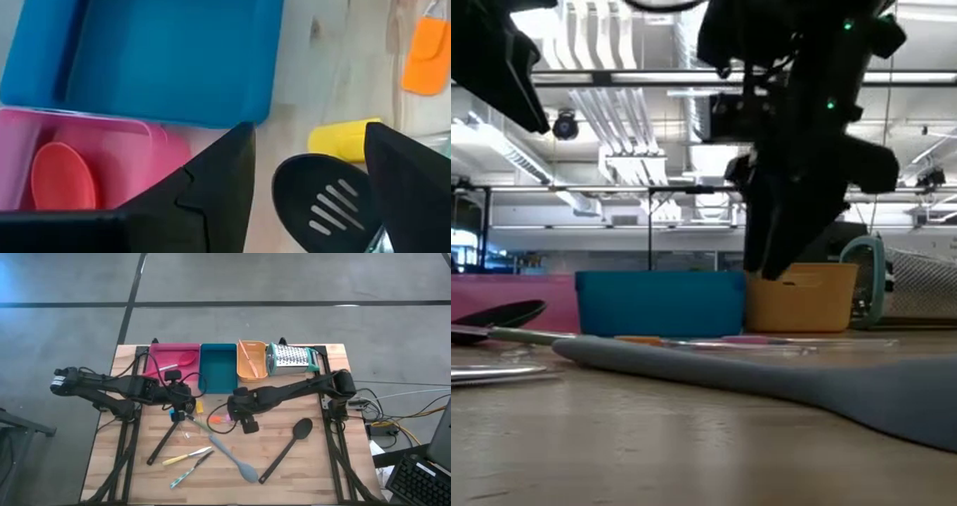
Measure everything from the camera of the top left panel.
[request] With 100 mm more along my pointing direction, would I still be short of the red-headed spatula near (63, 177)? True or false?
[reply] true
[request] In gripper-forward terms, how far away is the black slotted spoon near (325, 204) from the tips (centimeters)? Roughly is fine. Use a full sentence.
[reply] Only counting the approach direction, the black slotted spoon near (325, 204) is forward of the fingertip plane by 12 cm.
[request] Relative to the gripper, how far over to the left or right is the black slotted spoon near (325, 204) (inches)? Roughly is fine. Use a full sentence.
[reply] The TCP must translate sideways to align with the black slotted spoon near (325, 204), by 1 in to the right.
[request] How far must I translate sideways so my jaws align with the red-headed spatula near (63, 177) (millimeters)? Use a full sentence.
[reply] In the left-right direction, the red-headed spatula near (63, 177) is displaced from the claw by 217 mm to the left.
